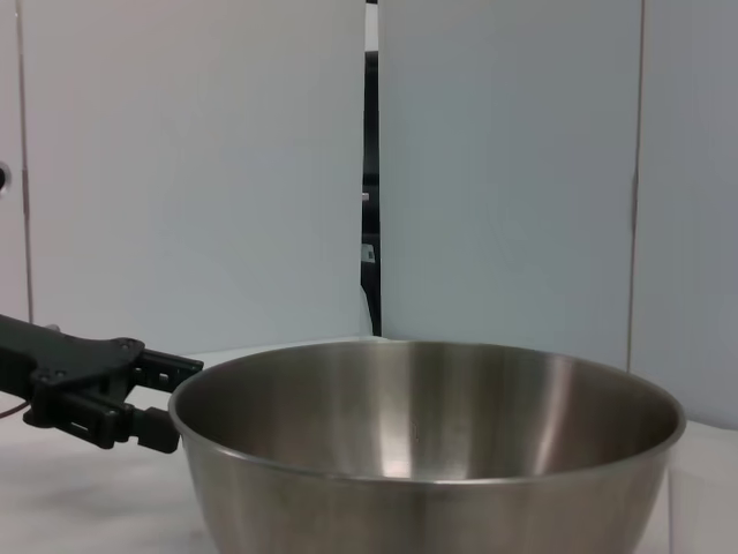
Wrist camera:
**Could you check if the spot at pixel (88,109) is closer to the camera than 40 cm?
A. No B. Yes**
A.

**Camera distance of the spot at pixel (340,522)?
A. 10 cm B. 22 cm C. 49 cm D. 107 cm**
B.

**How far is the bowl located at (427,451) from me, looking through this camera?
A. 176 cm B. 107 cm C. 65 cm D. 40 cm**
D.

